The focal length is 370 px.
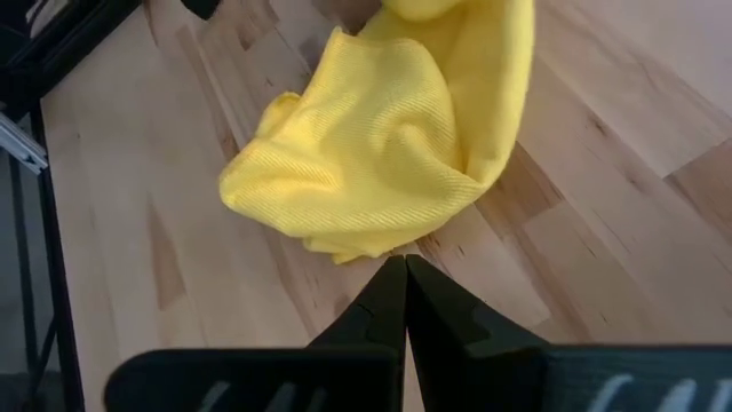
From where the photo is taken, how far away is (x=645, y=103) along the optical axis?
8.21 inches

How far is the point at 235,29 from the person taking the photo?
1.170ft

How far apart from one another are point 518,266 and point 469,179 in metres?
0.06

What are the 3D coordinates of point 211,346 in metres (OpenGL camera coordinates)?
(-0.121, -0.103, -0.276)

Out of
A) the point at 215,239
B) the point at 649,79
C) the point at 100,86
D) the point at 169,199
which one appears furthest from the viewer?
the point at 100,86

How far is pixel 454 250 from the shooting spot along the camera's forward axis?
0.23m

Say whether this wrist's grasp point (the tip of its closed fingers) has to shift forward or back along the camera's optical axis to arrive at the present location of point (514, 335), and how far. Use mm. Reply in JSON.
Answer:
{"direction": "back", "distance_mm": 48}

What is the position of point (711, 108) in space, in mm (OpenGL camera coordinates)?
(181, 53, -196)

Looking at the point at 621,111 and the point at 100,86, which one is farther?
the point at 100,86

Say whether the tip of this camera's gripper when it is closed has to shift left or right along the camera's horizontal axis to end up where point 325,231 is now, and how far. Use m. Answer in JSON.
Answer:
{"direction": "left", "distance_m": 0.038}

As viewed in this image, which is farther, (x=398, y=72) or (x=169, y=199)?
(x=169, y=199)

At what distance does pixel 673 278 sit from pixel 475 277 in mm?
97

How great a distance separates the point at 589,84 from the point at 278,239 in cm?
23.1

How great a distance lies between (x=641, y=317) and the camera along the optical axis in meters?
0.19

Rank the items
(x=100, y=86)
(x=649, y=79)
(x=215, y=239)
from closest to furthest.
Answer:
(x=649, y=79) < (x=215, y=239) < (x=100, y=86)

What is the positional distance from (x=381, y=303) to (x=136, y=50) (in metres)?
0.47

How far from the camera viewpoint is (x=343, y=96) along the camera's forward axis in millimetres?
254

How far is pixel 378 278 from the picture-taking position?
0.286ft

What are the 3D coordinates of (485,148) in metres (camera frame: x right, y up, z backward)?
(0.061, 0.032, -0.200)

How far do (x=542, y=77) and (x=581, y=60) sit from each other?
0.02 metres

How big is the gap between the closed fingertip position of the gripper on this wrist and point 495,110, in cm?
12.7

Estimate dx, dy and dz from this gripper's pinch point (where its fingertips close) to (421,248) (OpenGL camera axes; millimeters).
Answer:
(20, -8, -127)

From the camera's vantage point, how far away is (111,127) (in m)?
0.39

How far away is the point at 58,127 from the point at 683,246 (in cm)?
59.2

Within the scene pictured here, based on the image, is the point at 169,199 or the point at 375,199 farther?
the point at 169,199

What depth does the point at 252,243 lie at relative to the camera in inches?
11.24

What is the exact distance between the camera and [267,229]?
0.28 meters
